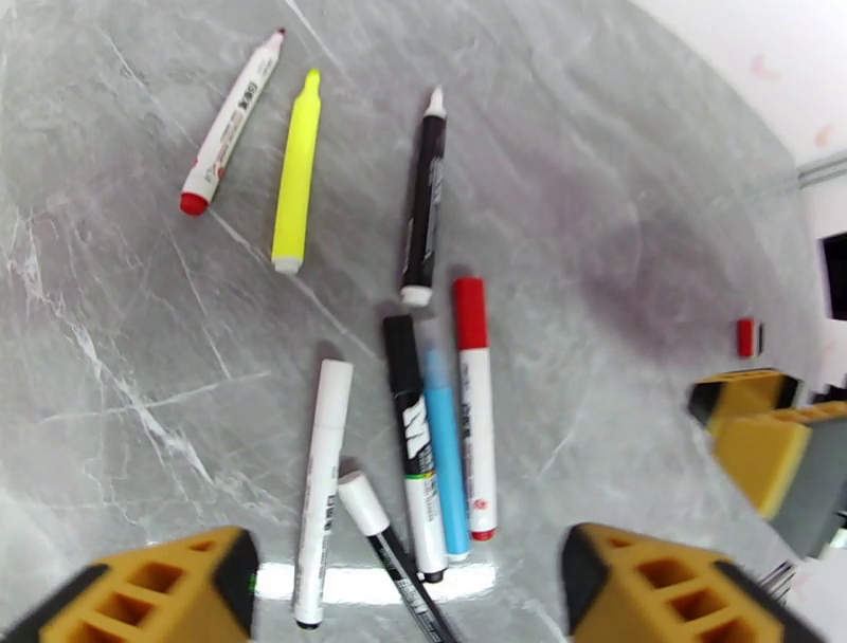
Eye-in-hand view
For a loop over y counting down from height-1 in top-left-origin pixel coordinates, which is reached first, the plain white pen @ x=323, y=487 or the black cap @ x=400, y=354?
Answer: The plain white pen.
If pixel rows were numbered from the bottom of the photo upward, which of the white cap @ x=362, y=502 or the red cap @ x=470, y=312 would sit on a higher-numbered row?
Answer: The red cap.
